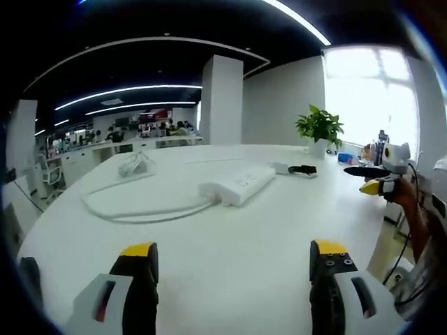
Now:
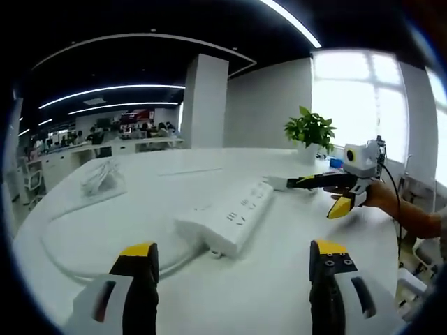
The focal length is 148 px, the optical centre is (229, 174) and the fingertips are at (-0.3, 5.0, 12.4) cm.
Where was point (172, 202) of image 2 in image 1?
[196, 178]
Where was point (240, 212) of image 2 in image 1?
[245, 180]
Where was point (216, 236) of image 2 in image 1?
[226, 190]
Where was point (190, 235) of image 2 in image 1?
[208, 192]
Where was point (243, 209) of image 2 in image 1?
[248, 179]
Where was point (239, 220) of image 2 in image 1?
[244, 183]
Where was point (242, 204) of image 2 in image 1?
[247, 176]
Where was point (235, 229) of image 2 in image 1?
[240, 188]
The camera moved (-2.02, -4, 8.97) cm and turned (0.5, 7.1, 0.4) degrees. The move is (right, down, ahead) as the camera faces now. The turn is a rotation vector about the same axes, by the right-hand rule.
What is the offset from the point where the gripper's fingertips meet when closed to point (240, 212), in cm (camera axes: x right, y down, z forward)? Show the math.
Match in image 1: (245, 180)
Lens distortion: small
Without the rotation = (245, 180) rotated by (-0.5, -7.1, -0.4) degrees = (227, 181)
Parallax in y = 181 − 212 = -31 px
Pixels from centre = 181 − 174 = 7 px
Depth = (focal length × move down − pixels from centre × move ahead) / parallax = (148 × (-4) − 7 × 8.97) / (-31) = (-592 − 62.79) / (-31) = -654.79 / (-31) = 21.1 cm
Right of the camera = (x − centre x) × depth / focal length = (240 − 229) × 21.1 / 148 = 1.6 cm
Down from the camera = (y − centre y) × depth / focal length = (212 − 174) × 21.1 / 148 = 5.4 cm
Offset = (right, down, depth) − fingertips = (1.6, 5.4, 21.1) − (-0.3, 5.0, 12.4) = (1.9, 0.4, 8.7) cm
Between the fingers? no
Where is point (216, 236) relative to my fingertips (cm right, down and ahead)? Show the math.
Match in image 1: (226, 190)
Lens distortion: too large to triangulate
Depth ≈ 15.5 cm
Right of the camera ≈ -1.5 cm
Down from the camera ≈ 6.9 cm
Offset = (right, down, depth) − fingertips = (-1.5, 6.9, 15.5) − (-0.3, 5.0, 12.4) = (-1.2, 1.9, 3.1) cm
Between the fingers? no
